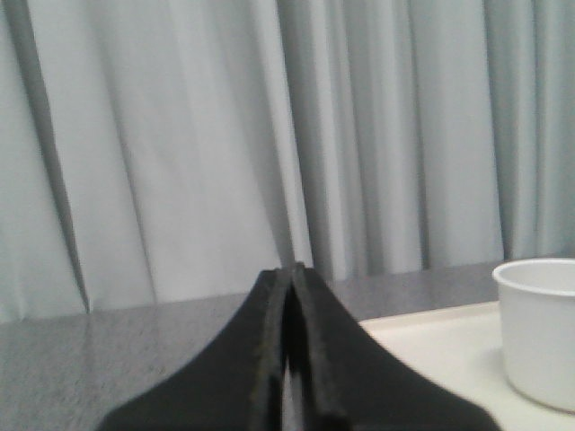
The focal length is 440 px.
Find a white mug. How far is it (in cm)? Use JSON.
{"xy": [545, 325], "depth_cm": 29.9}
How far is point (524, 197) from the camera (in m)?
0.713
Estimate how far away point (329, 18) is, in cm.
64.8
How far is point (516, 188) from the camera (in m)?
0.710
